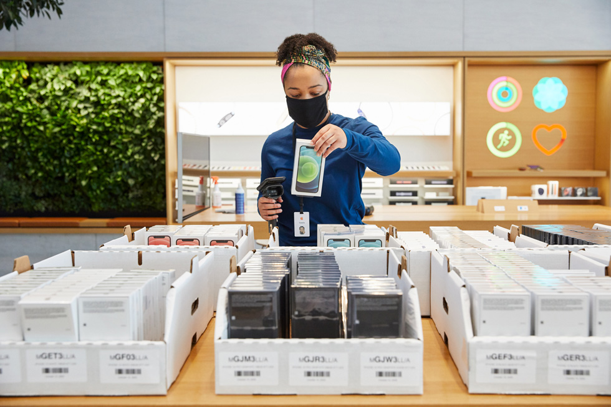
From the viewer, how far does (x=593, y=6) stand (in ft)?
14.5

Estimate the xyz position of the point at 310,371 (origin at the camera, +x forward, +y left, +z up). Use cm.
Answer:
(93, -1, -35)

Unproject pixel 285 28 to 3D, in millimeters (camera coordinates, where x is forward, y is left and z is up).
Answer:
(4430, 199, 1713)

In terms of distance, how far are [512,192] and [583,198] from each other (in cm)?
68

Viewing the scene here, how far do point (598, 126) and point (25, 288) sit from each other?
5396 mm

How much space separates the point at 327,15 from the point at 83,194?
3262 millimetres

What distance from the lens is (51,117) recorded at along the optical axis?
4.79 metres

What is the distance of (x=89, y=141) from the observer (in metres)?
4.85

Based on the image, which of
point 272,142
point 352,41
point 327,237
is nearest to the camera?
point 327,237

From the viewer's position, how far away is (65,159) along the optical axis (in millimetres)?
4852

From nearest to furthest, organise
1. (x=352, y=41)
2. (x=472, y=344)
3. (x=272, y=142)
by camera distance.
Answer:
(x=472, y=344) < (x=272, y=142) < (x=352, y=41)

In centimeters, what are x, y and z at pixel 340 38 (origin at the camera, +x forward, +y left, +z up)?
(444, -34, 162)

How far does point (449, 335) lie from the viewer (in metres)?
1.13

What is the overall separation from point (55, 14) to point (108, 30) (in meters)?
0.56

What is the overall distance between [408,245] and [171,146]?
365 cm

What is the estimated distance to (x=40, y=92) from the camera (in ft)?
15.6

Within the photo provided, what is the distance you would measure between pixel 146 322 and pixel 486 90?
4631 millimetres

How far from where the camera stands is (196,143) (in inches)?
151

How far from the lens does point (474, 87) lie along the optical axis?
479 centimetres

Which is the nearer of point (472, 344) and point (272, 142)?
point (472, 344)

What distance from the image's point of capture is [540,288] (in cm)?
101

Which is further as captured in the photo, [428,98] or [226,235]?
[428,98]

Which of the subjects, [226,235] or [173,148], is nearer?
[226,235]
